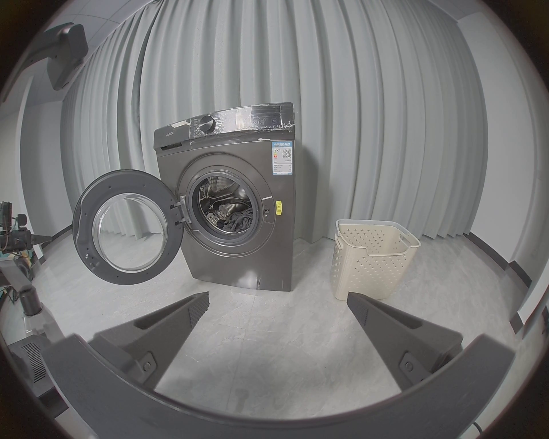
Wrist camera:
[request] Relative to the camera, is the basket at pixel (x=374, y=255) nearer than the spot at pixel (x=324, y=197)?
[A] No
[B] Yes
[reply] B
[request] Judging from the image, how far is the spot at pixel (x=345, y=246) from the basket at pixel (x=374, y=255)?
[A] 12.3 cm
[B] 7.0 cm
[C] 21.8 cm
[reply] A
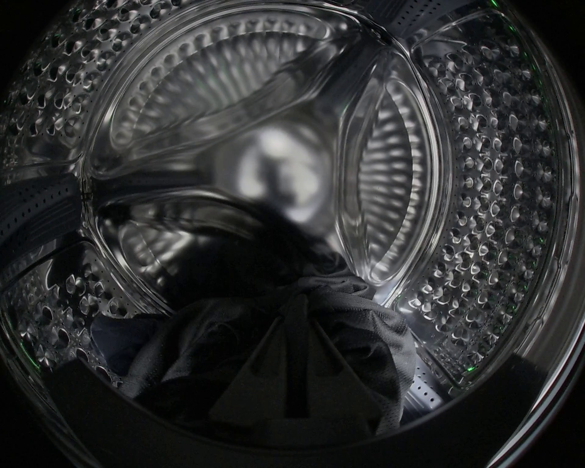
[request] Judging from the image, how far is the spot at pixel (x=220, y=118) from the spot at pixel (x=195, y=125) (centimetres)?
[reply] 2.4 cm
